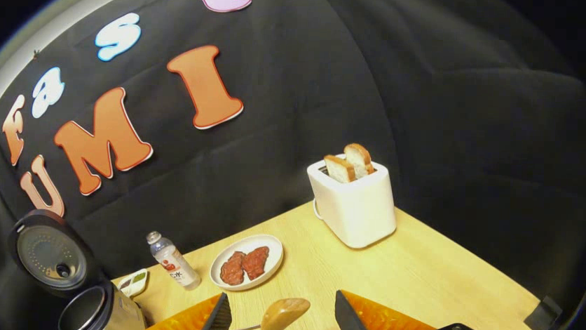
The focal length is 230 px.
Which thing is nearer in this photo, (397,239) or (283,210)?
(397,239)

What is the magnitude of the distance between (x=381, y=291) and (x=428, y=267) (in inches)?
3.84

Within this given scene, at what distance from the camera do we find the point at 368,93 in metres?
0.73

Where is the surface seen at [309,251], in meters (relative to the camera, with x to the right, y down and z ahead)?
(0.040, 0.222, 0.475)

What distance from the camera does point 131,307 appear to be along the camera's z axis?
0.976 ft

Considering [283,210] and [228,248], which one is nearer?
[228,248]

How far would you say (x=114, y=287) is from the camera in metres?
0.30

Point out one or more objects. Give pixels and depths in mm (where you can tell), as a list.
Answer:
- small bottle (173, 269): 427 mm
- wooden spoon (275, 328): 136 mm
- wooden table (429, 269): 294 mm
- little dish (134, 283): 524 mm
- cooker (96, 311)
- white toaster (355, 202): 376 mm

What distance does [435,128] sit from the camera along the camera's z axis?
1.874 ft

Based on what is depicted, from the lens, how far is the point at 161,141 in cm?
61.3

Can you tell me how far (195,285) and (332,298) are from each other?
36.2cm

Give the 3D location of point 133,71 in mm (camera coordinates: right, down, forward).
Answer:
(-500, -374, 532)

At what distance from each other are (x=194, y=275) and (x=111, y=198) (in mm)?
454

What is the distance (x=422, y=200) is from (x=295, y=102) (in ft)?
1.92

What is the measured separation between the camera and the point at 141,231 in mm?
640

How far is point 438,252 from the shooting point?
321mm

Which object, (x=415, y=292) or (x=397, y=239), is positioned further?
(x=397, y=239)

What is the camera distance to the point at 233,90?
0.64 metres
